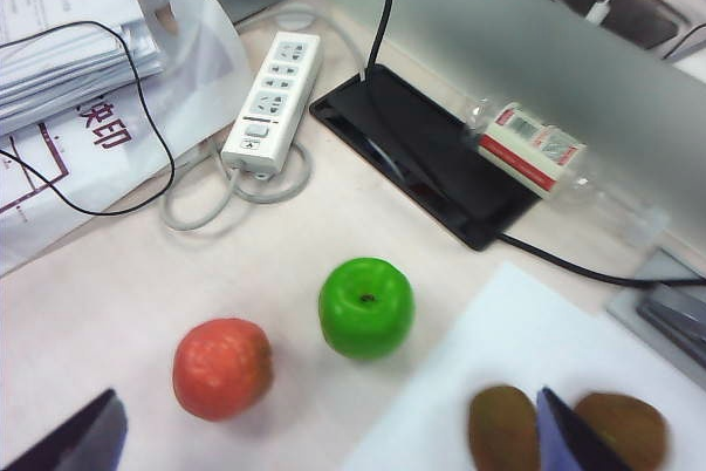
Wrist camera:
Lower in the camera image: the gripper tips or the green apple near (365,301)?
the gripper tips
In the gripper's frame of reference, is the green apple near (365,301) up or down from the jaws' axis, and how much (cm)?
20.7 centimetres down
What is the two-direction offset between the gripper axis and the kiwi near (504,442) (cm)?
9.2 centimetres to the right, then 26.3 centimetres down
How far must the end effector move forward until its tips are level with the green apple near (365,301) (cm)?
roughly 24.2 centimetres
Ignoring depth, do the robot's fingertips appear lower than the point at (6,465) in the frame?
no
